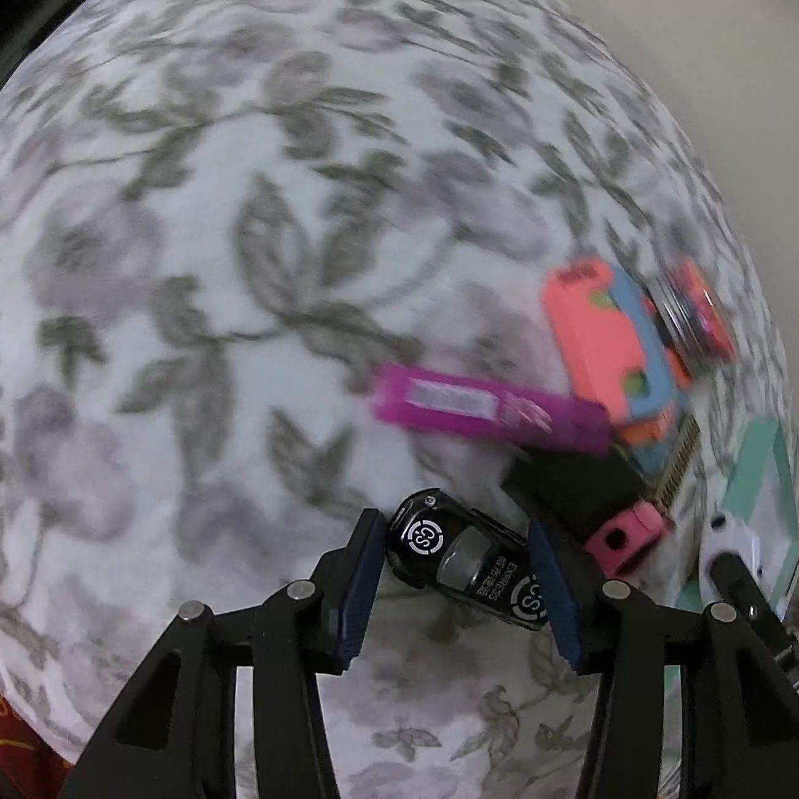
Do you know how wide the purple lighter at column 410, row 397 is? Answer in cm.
Close to 1.8 centimetres.
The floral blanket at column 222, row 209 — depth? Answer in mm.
Close to 98 millimetres.
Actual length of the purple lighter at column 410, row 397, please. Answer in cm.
around 7.9 centimetres
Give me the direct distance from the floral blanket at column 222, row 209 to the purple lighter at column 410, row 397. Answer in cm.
Close to 9.7 centimetres.
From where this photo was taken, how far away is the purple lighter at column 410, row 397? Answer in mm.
The depth is 118 millimetres.
